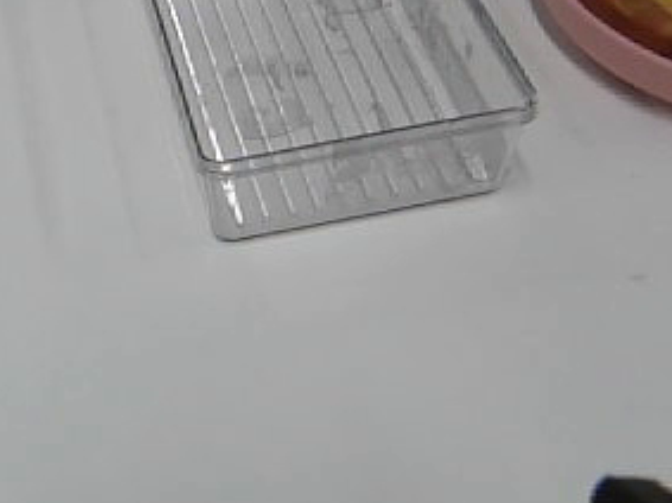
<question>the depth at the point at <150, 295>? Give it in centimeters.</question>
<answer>45.1 centimeters</answer>
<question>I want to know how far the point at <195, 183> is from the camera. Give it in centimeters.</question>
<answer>49.2 centimeters</answer>
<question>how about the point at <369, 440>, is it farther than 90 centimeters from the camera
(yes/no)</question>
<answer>No</answer>
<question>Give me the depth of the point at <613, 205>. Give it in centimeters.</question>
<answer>49.5 centimeters</answer>
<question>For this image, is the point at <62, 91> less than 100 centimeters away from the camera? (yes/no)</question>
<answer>Yes</answer>
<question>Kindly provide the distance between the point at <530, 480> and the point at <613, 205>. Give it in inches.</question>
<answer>5.4 inches</answer>
